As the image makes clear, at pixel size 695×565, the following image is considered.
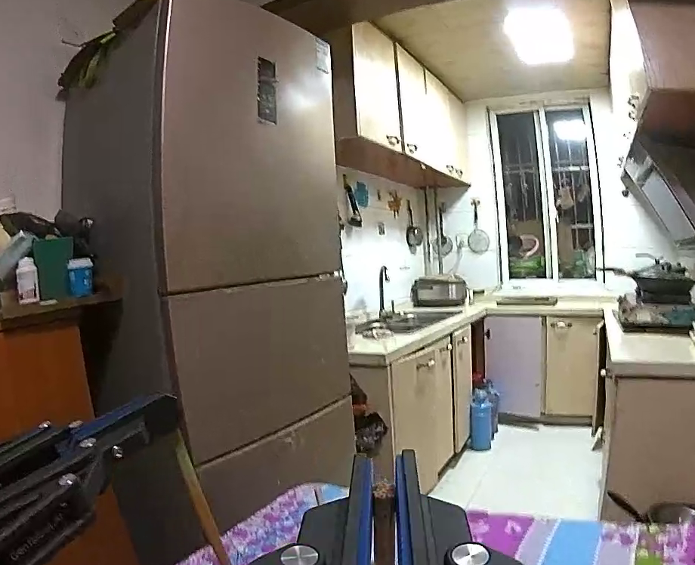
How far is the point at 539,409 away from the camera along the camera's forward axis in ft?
9.074

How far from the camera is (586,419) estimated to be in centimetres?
258.8

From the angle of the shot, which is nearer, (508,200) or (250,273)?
(250,273)

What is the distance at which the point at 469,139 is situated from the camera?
3300mm

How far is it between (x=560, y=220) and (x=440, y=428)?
192.0cm

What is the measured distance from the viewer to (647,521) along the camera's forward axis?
1077 millimetres

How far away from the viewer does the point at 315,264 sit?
3.913 feet

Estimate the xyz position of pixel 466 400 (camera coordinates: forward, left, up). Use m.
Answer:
(2.499, -0.668, -0.658)

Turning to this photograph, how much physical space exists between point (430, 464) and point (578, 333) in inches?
50.93

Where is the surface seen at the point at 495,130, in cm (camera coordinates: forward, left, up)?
(327.5, -109.3, 117.7)

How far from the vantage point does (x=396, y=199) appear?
3.083 m

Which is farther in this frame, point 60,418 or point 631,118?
point 631,118

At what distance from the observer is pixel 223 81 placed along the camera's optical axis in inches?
36.77

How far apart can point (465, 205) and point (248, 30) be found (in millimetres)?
2618

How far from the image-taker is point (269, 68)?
41.18 inches

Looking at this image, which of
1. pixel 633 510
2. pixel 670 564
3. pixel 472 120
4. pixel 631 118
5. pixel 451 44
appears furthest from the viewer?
pixel 472 120

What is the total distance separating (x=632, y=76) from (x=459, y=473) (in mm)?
2050

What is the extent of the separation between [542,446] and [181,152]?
2.460m

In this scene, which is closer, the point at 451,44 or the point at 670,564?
the point at 670,564

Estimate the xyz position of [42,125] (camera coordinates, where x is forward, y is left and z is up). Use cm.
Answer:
(112.6, 91.4, 49.9)

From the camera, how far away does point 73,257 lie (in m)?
0.919

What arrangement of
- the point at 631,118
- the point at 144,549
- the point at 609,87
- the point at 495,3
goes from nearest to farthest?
the point at 144,549 → the point at 631,118 → the point at 495,3 → the point at 609,87

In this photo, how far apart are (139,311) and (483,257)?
282.8 cm
